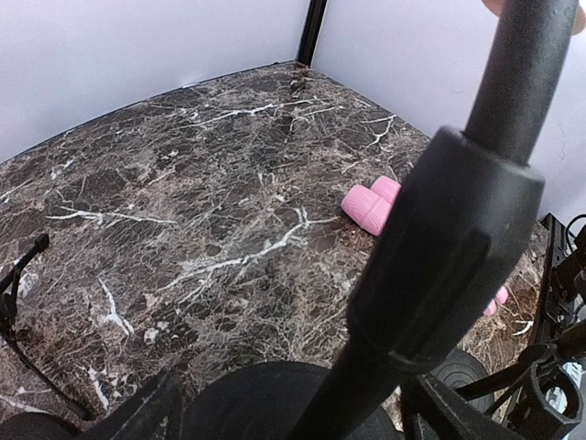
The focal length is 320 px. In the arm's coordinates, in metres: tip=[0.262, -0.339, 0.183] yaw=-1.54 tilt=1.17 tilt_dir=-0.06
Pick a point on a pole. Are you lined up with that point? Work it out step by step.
Pole: pixel (476, 183)
Spot straight below the gripper: (292, 388)
Error right in the image: about 0.013 m
Error up in the image: about 0.011 m
Image right, in the arm's axes = (cos(yaw), sin(yaw)) = (cos(-1.54), sin(-1.54)) = (0.031, -1.000)
Image up, in the arm's axes = (-sin(yaw), cos(yaw)) = (1.000, 0.031)
Move = error right * image right + error up * image up = 0.013 * (0.031, -1.000) + 0.011 * (1.000, 0.031) = (0.011, -0.013) m
Target = tip + move = (0.262, -0.339) + (0.011, -0.013) = (0.273, -0.352) m
Length of the move = sqrt(0.011^2 + (-0.013)^2) = 0.017 m
Lined up (within 0.02 m)? 0.017 < 0.02, so yes
